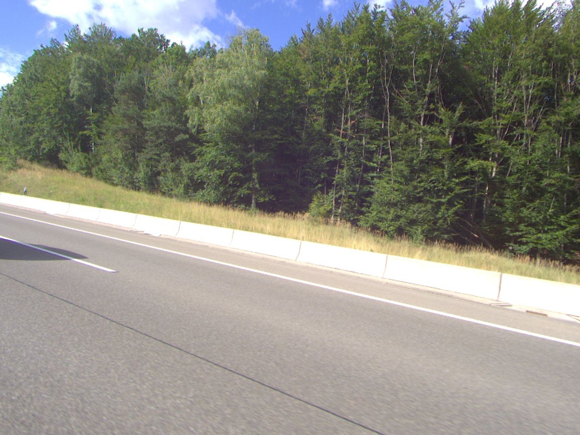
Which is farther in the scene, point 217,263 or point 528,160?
point 528,160

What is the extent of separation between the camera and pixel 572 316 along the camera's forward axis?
9373mm

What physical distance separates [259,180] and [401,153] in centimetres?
1439

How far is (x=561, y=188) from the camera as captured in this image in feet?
99.4

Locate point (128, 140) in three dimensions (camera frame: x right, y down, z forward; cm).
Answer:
(-1922, -889, 4798)

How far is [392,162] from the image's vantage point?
3494 cm

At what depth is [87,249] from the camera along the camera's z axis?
11451 mm

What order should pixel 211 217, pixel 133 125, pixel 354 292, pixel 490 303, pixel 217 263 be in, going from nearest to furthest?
pixel 354 292 < pixel 490 303 < pixel 217 263 < pixel 211 217 < pixel 133 125

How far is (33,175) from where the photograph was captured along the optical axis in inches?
1700

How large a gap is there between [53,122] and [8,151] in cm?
1707

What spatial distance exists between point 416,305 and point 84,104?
198 feet

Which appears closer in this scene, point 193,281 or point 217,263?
point 193,281

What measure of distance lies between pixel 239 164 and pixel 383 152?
14539 millimetres

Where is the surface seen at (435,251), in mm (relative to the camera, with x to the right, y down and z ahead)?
(10665, 2354, 27489)

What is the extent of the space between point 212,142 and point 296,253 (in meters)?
32.2

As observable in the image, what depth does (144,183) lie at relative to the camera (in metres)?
43.9

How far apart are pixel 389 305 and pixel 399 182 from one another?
2734cm

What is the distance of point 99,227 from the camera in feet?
65.5

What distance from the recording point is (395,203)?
3295cm

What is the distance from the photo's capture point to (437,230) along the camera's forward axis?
98.5 feet

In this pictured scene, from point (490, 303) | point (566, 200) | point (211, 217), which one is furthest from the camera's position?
point (566, 200)

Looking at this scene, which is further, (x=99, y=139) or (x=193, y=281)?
(x=99, y=139)

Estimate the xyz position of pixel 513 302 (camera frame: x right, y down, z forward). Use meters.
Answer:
(6.25, 2.28, 10.35)
